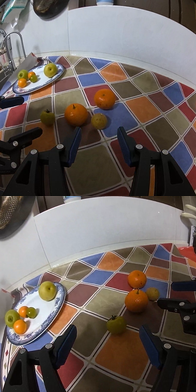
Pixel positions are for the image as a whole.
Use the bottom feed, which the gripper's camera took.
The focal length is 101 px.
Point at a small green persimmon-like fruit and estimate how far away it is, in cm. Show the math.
Location: (116, 324)
Opposite edges: (106, 324), (126, 325)
Span in pixels = sqrt((126 - 106)^2 + (325 - 324)^2) = 20 px
Actual span: about 2.9 cm
Depth = focal length * actual span / span in pixels = 101 * 2.9 / 20 = 14.6 cm
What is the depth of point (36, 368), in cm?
11.1
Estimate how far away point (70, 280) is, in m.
0.296
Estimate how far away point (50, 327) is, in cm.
17.5
